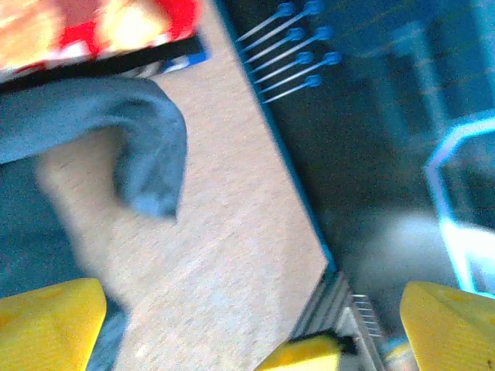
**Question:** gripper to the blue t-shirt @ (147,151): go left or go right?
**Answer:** left

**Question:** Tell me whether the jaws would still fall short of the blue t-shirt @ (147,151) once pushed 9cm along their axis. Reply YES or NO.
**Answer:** YES

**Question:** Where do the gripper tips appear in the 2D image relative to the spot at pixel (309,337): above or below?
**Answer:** above

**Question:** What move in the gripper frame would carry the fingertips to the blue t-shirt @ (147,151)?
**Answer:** left by 10.1cm / down by 2.9cm / forward by 20.2cm

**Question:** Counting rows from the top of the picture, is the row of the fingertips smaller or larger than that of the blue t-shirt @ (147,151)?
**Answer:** larger

